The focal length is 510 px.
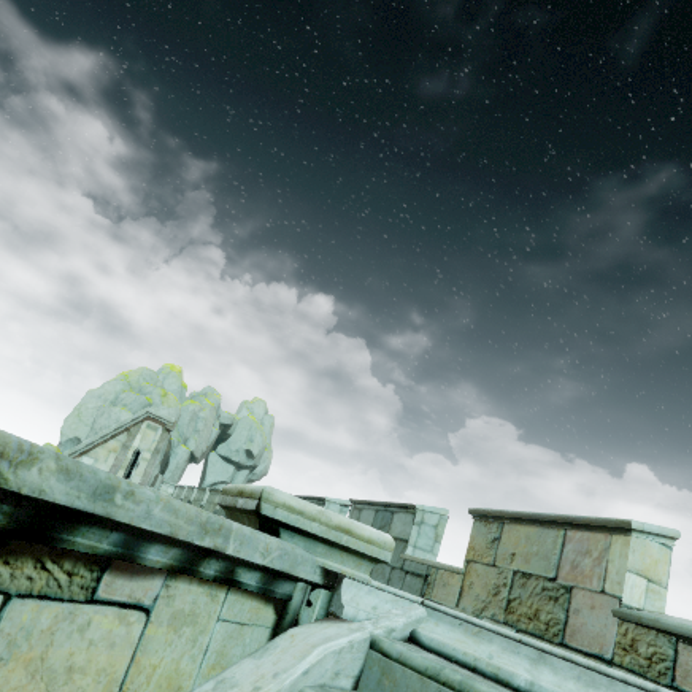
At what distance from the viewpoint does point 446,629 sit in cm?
289

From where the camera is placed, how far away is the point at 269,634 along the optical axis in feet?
9.01

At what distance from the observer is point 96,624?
1898 mm

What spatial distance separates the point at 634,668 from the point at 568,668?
2.81 meters

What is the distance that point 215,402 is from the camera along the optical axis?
47.8 m

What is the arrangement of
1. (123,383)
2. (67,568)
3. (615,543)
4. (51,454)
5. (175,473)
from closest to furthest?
(51,454)
(67,568)
(615,543)
(123,383)
(175,473)

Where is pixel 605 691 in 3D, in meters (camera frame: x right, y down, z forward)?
(1.15, 1.56, 2.28)

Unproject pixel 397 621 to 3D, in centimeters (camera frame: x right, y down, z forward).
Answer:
(29, 162, 286)

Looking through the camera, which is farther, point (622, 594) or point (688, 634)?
point (622, 594)

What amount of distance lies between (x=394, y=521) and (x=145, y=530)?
7.16 meters

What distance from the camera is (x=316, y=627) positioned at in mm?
2671

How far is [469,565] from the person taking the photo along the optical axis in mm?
6661

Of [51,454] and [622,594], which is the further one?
[622,594]

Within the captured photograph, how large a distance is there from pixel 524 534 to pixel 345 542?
159 inches

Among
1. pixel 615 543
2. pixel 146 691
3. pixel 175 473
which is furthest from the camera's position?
pixel 175 473

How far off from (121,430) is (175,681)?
763 inches

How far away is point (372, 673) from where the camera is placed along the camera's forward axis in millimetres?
2594

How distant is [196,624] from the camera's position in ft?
7.65

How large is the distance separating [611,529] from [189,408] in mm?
40670

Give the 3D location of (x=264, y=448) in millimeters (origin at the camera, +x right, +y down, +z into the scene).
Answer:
(-9210, 11740, 54415)

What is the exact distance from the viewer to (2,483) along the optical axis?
1.36 metres

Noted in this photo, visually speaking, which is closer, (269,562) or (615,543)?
(269,562)

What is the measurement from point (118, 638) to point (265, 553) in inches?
32.2
